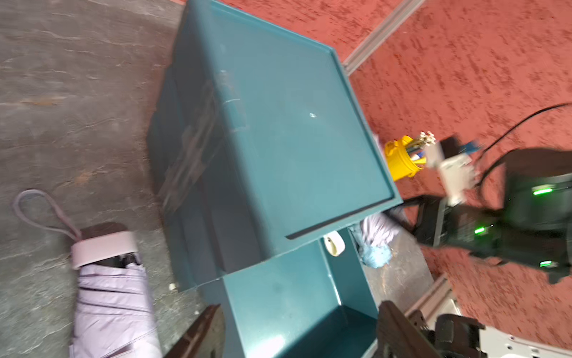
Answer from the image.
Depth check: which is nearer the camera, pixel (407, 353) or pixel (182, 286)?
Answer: pixel (407, 353)
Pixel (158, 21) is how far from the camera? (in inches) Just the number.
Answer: 18
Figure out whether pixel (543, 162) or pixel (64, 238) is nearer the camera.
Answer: pixel (543, 162)
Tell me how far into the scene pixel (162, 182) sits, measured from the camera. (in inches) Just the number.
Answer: 12
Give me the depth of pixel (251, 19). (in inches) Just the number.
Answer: 9
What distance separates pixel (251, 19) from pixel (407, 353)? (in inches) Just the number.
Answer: 10
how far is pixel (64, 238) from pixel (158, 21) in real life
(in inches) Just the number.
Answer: 15
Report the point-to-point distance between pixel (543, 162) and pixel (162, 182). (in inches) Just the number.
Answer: 17
